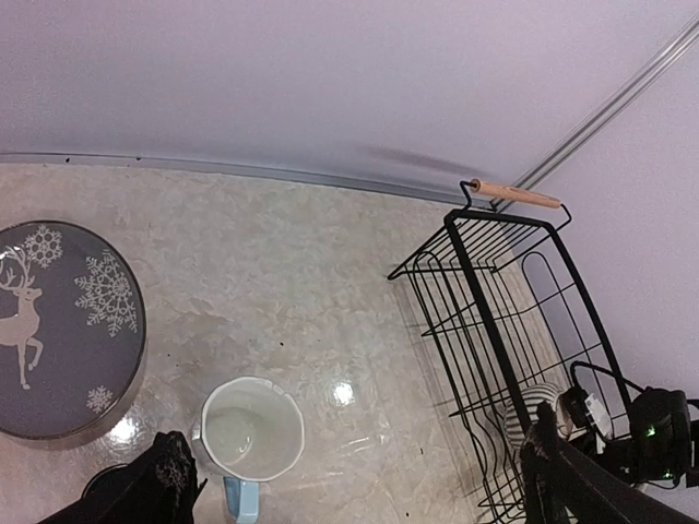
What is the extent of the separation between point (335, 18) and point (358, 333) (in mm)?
394

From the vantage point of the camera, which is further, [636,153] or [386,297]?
[636,153]

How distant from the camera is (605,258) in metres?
0.687

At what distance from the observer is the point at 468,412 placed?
1.658 ft

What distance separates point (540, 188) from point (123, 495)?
936 millimetres

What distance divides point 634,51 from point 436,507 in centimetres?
83.6

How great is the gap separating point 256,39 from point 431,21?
8.70 inches

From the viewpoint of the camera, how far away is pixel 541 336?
2.322 ft

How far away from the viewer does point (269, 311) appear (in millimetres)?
449

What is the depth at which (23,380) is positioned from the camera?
0.784ft

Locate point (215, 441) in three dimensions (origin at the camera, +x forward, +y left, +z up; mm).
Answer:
(341, 134, -178)

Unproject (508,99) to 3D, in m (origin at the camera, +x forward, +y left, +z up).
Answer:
(0.584, -0.271, 0.280)

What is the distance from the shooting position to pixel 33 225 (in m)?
0.296

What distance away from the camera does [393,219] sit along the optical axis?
0.652 metres

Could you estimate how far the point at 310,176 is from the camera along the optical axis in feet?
1.989

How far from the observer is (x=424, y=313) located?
1.886 feet

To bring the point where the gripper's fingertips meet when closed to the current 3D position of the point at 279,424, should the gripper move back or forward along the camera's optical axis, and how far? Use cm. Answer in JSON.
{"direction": "forward", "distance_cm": 21.2}

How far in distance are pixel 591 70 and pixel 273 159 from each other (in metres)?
0.594

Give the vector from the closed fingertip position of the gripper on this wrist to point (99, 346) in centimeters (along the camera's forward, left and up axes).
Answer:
(19.9, 22.8, -2.5)

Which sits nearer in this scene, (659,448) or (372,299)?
(659,448)

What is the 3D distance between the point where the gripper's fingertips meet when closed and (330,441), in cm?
34.2

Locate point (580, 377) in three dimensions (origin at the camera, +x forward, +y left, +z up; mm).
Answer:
(700, -492, -244)

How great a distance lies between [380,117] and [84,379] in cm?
51.2

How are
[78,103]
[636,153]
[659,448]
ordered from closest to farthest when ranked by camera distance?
[659,448]
[78,103]
[636,153]

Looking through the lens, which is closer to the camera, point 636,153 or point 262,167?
point 262,167

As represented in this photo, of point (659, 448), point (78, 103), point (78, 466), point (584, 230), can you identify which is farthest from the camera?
point (584, 230)

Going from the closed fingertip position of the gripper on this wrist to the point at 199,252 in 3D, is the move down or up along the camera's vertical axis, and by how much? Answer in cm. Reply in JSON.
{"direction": "up", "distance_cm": 6.3}
